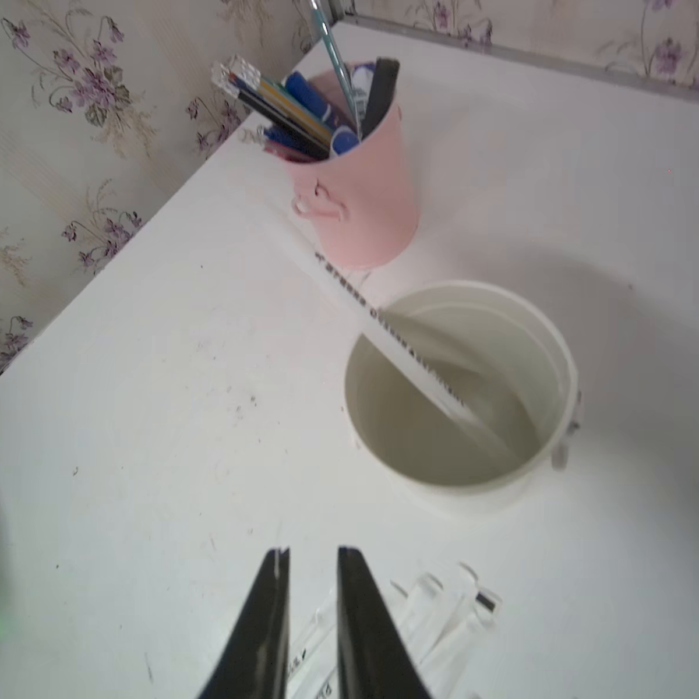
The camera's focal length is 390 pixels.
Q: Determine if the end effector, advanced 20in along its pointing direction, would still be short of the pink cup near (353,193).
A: no
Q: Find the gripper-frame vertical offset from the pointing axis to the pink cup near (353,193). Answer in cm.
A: Go 5cm up.
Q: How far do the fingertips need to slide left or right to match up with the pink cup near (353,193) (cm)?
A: That's 3cm to the right.
